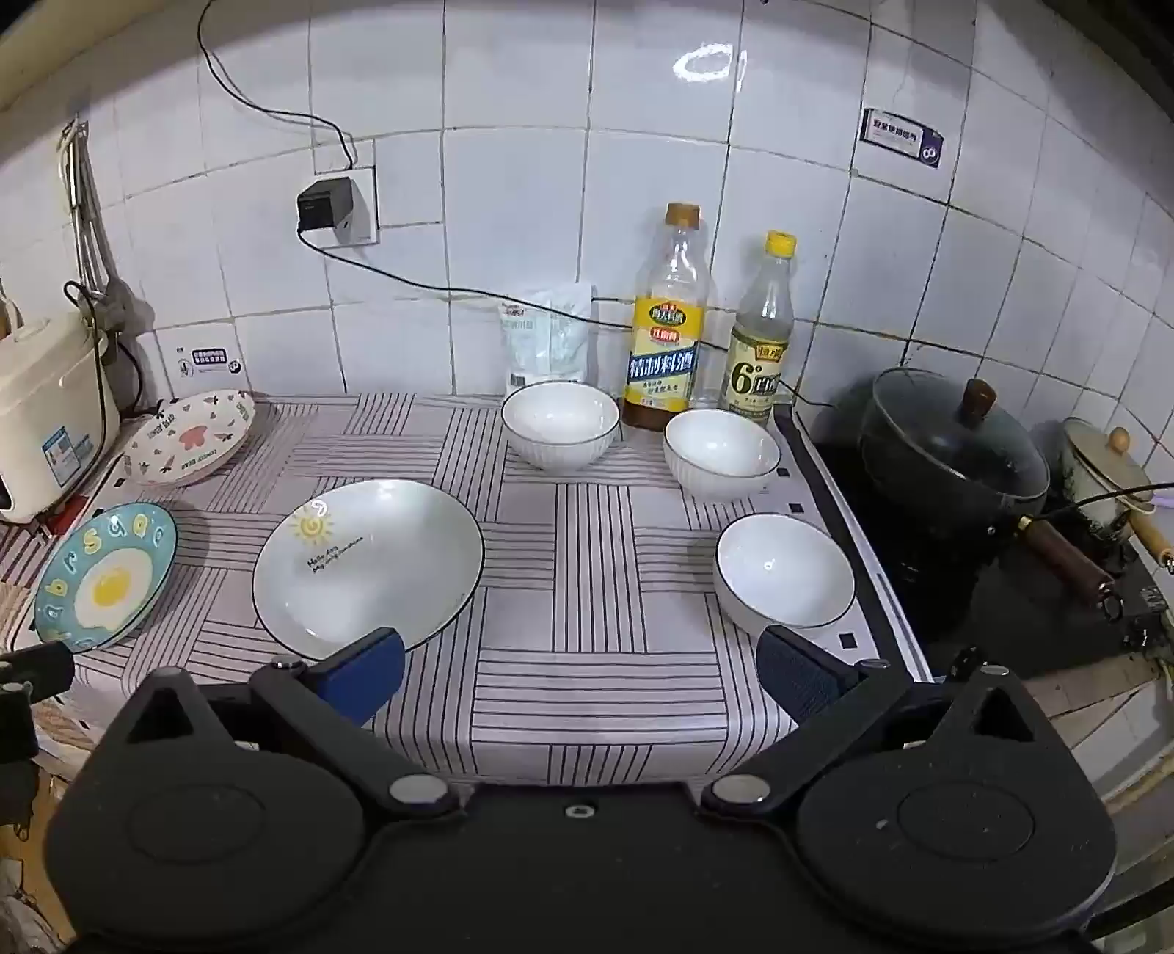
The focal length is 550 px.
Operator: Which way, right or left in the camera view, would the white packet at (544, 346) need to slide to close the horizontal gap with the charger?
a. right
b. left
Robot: b
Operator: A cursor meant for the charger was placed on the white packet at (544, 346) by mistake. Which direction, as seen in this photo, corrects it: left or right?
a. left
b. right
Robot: a
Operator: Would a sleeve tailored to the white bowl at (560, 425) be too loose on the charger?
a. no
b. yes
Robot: b
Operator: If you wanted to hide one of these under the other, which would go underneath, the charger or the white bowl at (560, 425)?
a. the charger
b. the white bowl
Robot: a
